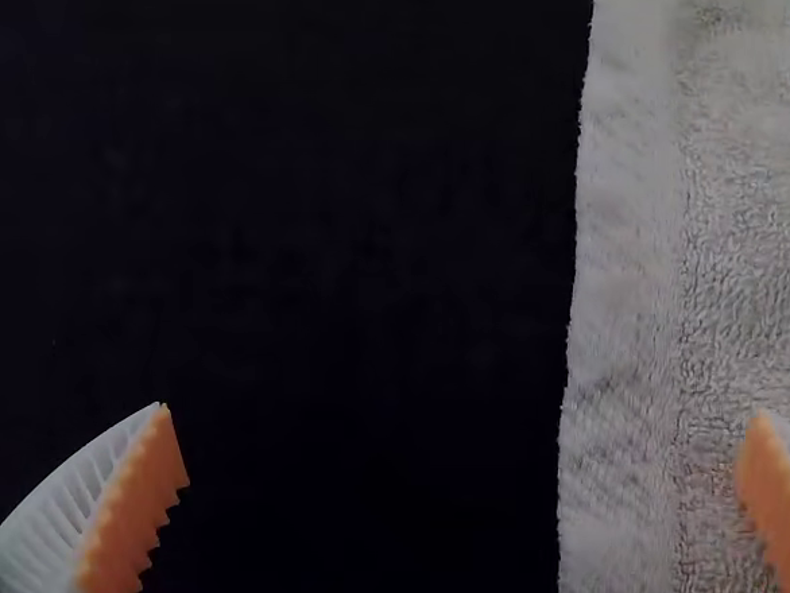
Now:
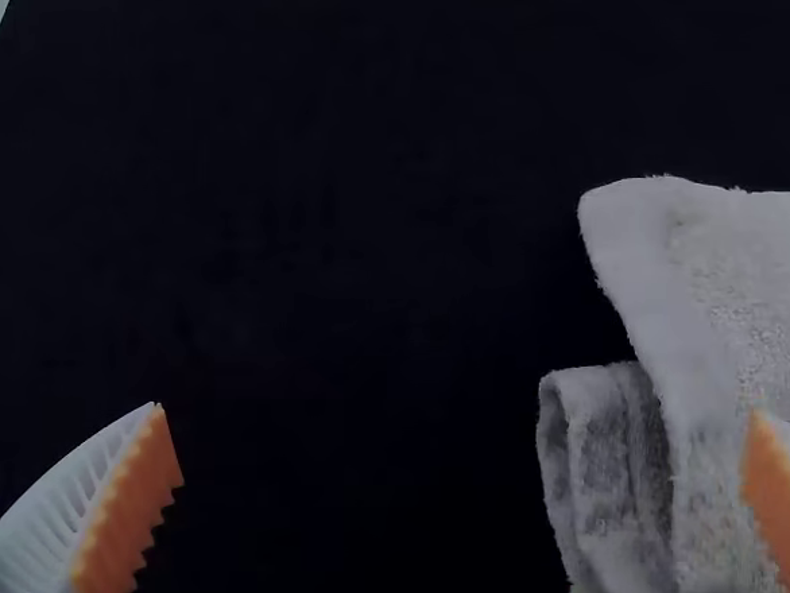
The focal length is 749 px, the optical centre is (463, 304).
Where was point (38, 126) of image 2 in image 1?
out of view
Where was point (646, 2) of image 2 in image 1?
out of view
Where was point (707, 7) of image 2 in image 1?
out of view
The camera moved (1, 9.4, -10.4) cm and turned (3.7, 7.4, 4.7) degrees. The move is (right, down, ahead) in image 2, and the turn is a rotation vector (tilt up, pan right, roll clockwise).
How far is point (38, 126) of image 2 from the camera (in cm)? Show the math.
Match in image 1: out of view, so can't triangulate
Depth ≈ 21.4 cm
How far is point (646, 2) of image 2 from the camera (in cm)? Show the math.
Match in image 1: out of view, so can't triangulate
Depth ≈ 23.7 cm
